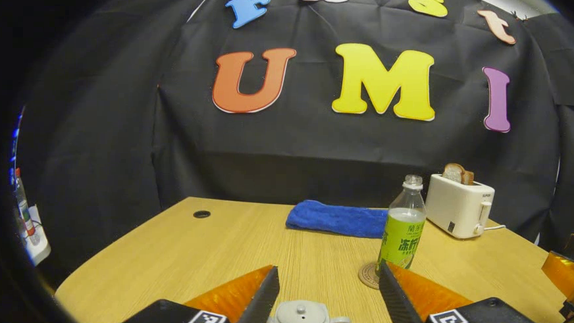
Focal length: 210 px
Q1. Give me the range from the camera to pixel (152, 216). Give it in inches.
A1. 27.8in

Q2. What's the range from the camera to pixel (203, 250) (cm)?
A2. 37.3cm

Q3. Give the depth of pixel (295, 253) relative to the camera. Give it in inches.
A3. 15.0in

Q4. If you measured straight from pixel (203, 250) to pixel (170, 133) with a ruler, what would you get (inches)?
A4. 22.7in

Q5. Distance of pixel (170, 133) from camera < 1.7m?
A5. yep

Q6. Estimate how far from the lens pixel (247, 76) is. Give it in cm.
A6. 70.0cm

